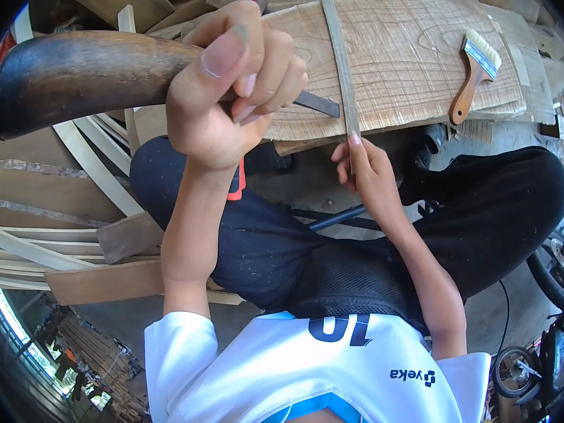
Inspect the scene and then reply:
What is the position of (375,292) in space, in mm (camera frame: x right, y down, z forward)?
(127, 110, 264)

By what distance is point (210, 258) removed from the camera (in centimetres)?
27.9

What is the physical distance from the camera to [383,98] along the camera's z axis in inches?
9.44

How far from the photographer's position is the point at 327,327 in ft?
0.74

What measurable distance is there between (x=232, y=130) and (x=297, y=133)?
0.591 ft

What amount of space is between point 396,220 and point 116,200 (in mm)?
759

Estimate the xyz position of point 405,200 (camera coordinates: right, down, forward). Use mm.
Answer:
(333, -30, 519)

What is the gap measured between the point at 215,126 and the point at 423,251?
0.861 feet

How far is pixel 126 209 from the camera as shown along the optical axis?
608 mm

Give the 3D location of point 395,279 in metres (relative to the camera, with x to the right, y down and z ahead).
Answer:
(0.183, 0.110, 0.305)

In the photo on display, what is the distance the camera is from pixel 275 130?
282mm

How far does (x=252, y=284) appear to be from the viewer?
0.34m

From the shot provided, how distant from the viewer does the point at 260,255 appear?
1.059ft

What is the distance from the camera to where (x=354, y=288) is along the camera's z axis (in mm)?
272

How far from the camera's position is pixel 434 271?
0.734 feet
